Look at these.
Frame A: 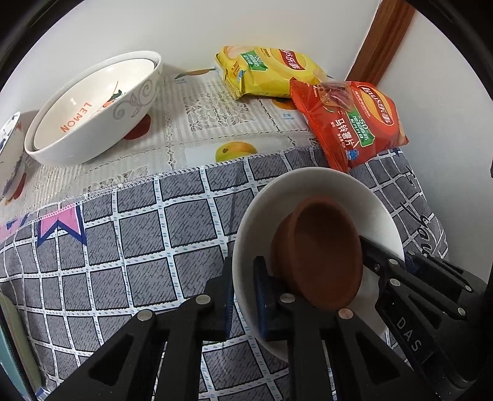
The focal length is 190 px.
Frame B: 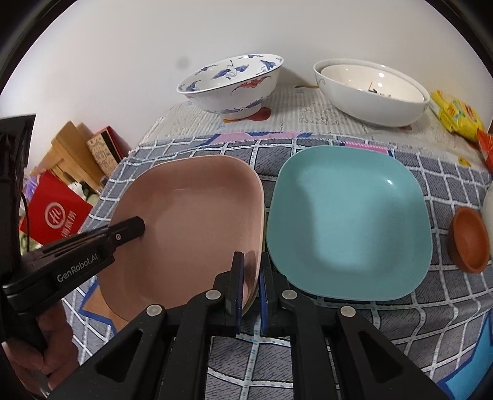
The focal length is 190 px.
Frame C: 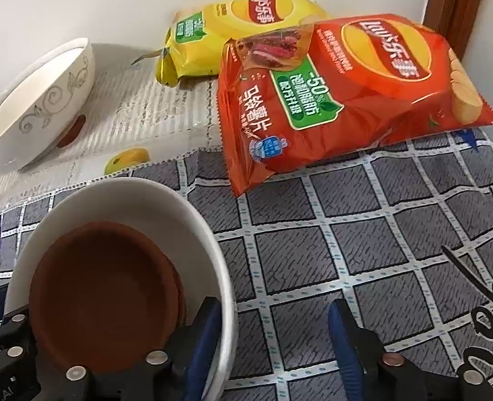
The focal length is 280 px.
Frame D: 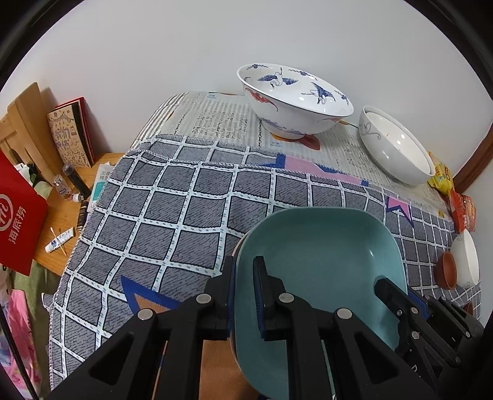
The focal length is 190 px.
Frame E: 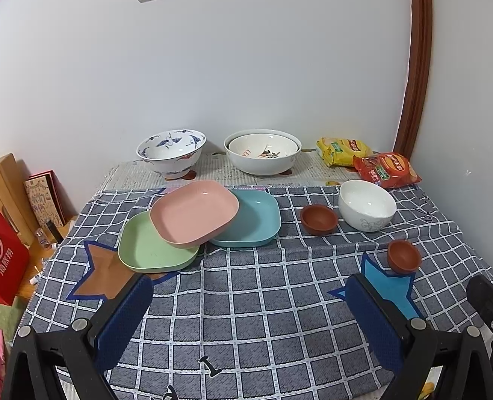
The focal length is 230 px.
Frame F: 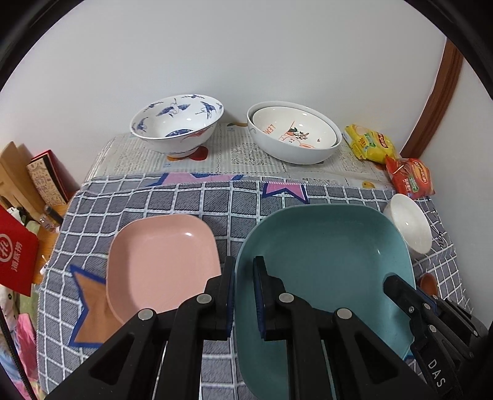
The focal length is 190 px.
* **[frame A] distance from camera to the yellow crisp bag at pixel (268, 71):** 184 mm
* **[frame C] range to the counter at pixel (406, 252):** 135 mm
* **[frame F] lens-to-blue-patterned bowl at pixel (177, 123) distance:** 371 mm
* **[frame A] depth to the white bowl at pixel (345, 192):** 122 mm
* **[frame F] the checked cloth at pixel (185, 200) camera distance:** 267 mm
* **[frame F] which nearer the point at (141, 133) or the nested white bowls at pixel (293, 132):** The point at (141, 133)
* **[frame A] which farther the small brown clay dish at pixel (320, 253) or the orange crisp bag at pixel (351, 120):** The orange crisp bag
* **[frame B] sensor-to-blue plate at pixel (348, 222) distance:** 155 mm
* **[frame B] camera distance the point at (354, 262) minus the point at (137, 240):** -24 mm
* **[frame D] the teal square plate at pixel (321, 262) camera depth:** 133 mm
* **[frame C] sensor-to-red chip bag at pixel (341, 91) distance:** 142 mm
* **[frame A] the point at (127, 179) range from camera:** 146 mm
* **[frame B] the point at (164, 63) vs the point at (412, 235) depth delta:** 194 mm
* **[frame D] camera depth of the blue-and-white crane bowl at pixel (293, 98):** 295 mm
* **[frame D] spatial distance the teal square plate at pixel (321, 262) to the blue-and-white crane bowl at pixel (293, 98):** 300 mm
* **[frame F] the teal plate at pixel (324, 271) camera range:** 131 mm
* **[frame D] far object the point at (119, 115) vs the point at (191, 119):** The point at (119, 115)
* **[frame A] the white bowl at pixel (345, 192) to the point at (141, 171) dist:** 171 mm
